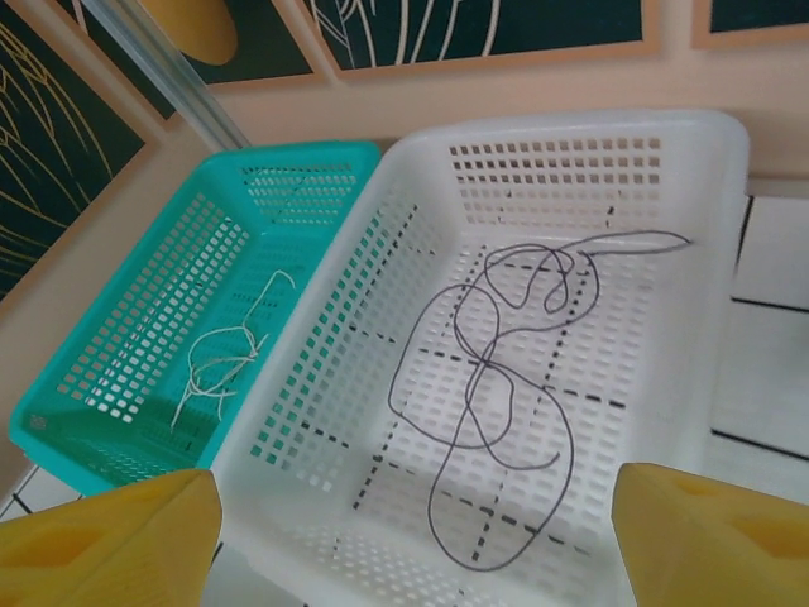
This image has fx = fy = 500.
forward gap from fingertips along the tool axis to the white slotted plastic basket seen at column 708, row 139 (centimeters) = 26
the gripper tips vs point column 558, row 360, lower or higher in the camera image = lower
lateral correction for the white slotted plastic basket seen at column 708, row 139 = right
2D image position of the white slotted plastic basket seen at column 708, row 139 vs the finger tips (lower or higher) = higher
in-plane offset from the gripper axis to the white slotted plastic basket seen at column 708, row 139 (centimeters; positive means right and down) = (19, -3)
